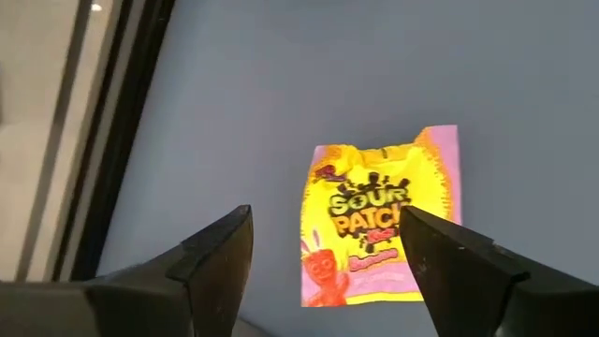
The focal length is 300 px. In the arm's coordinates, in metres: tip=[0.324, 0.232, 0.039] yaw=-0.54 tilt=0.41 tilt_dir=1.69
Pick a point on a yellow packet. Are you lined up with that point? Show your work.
Yellow packet: pixel (365, 182)
Going straight down, the gripper lands at: (340, 212)
Gap right in the picture ~ 0.011 m
Gap up in the picture ~ 0.014 m
Picture right, in the arm's axes = (cos(yaw), sin(yaw)) = (cos(-0.54), sin(-0.54)) = (0.858, -0.514)
Picture up, in the arm's axes = (-sin(yaw), cos(yaw)) = (0.514, 0.858)
Move = gap right * picture right + gap up * picture up = 0.011 * (0.858, -0.514) + 0.014 * (0.514, 0.858) = (0.017, 0.006) m
New position = tip + move = (0.324, 0.232) + (0.017, 0.006) = (0.341, 0.238) m
Distance to move = sqrt(0.017**2 + 0.006**2) = 0.018 m
Lined up (within 0.02 m)? 0.018 < 0.02, so yes
